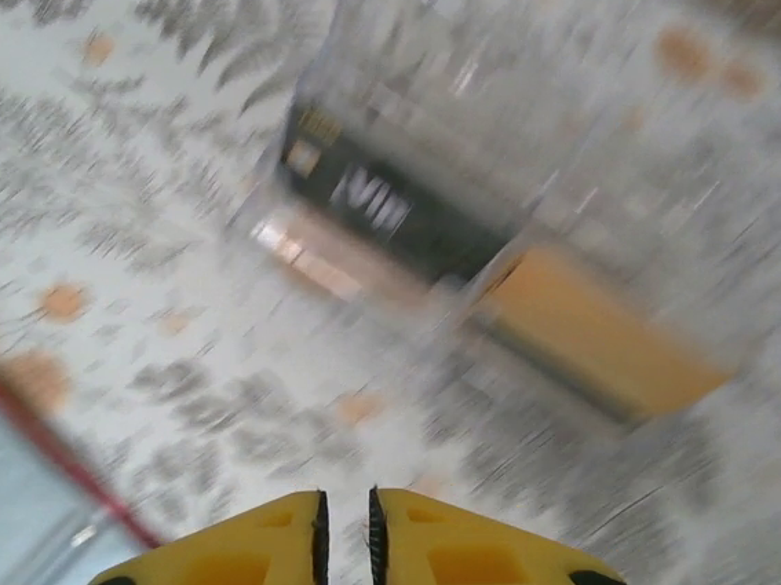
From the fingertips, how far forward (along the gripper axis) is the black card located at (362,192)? approx. 5.5 inches
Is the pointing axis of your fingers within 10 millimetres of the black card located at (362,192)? no
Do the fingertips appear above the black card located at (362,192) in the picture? no
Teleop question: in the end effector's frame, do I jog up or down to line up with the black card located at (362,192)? up
